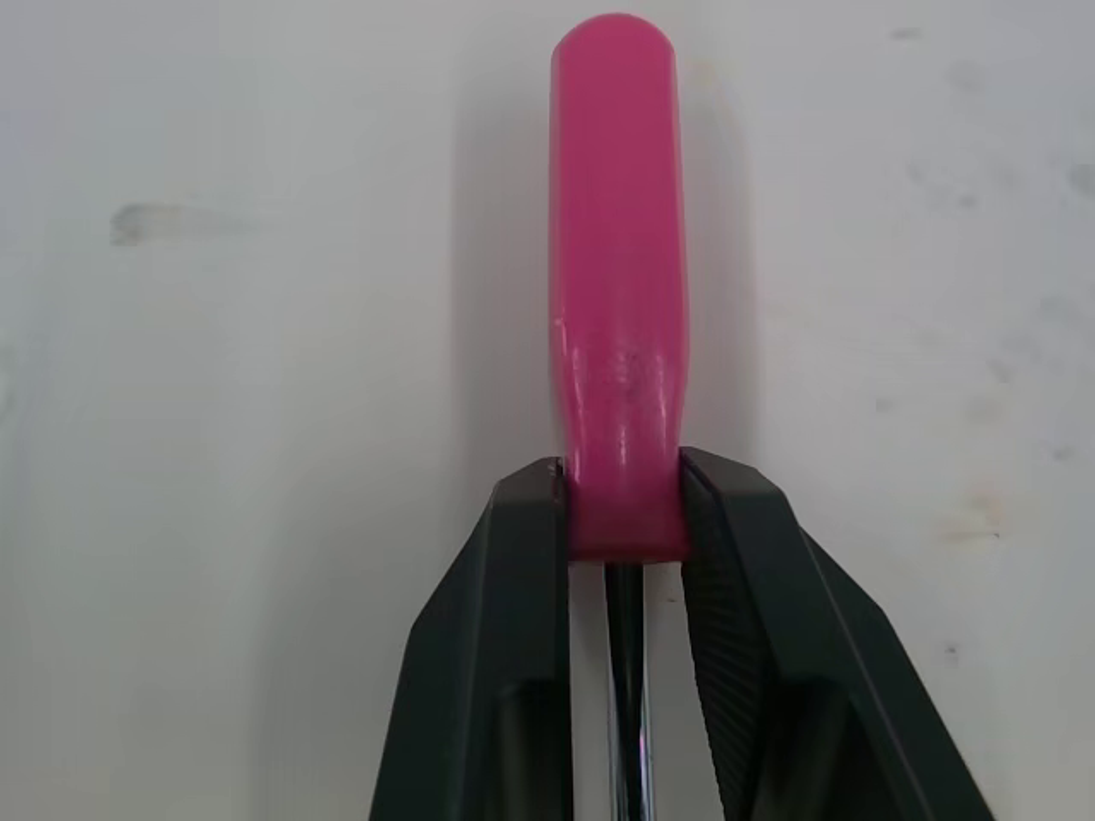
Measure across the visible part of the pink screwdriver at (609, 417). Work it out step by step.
True span: about 1.6 cm
Edges: (563, 417), (680, 417)
Span in pixels = 680 - 563 = 117 px
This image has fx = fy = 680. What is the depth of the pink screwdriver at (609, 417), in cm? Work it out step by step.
Depth = focal length * true span / span in pixels = 680 * 1.6 / 117 = 9.3 cm
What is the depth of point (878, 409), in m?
0.111
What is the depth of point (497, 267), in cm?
12.6
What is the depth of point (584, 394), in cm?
9.1
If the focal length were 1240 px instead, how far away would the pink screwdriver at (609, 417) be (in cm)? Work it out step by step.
Depth = focal length * true span / span in pixels = 1240 * 1.6 / 117 = 17.0 cm
